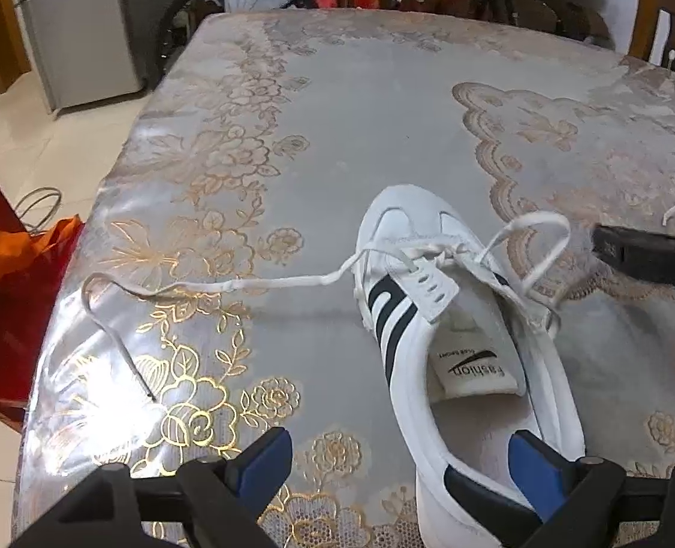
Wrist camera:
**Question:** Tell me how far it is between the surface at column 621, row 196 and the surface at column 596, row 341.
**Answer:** 18.0cm

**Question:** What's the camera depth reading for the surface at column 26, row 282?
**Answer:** 71.0cm

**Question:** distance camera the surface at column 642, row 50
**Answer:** 63.5cm

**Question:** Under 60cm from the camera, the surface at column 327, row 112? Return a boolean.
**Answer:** true

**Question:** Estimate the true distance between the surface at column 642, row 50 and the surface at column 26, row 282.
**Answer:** 125.1cm

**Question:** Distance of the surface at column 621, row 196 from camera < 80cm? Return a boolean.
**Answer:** true

